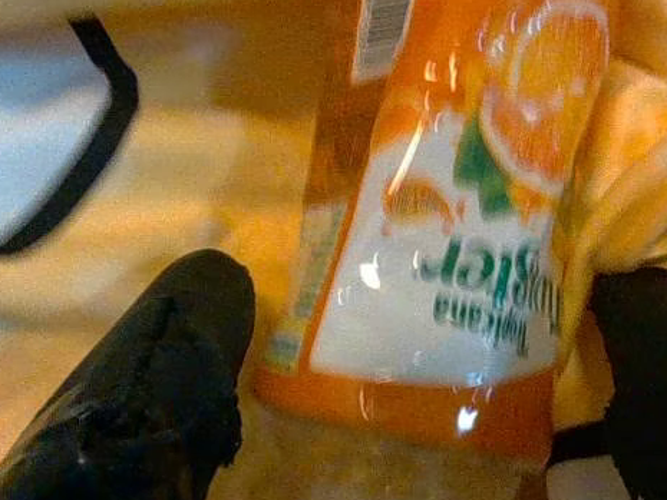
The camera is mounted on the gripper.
Estimate how far from the lens the orange juice bottle located at (453,178) is. Measure in m. Answer in a sentence.
The range from the camera to the orange juice bottle located at (453,178) is 0.08 meters.
From this vantage point, how far off is point (471,492), in m? Answer in a sentence.
The scene depth at point (471,492) is 0.10 meters.
Of the two, point (600,159) and point (164,403), which one is farther back? Answer in a sentence.
Between point (164,403) and point (600,159), the one that lies farther from the camera is point (600,159).
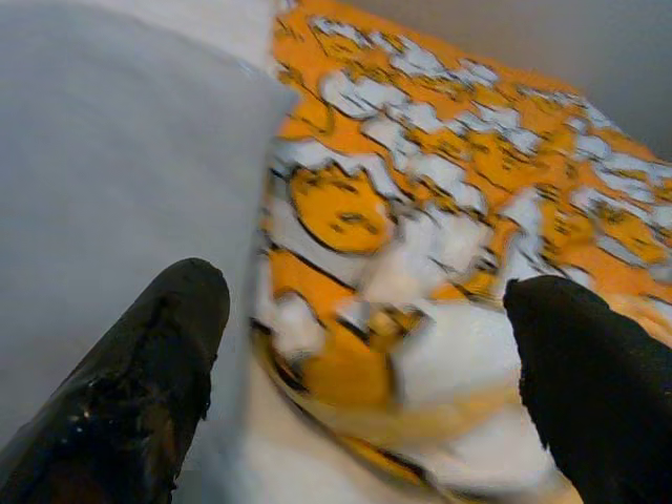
Estimate how far from the lens point (420,83) is. Measure in m. Answer in a sentence.
The range from the camera to point (420,83) is 0.77 meters.
From this vantage point, how far off is the orange blanket located at (419,189), in m? Answer in a sentence.
The scene depth at the orange blanket located at (419,189) is 0.48 meters.
Of the two, point (270,68) and point (24,48), which one is farther back? Answer in a sentence.
Between point (24,48) and point (270,68), the one that lies farther from the camera is point (270,68).
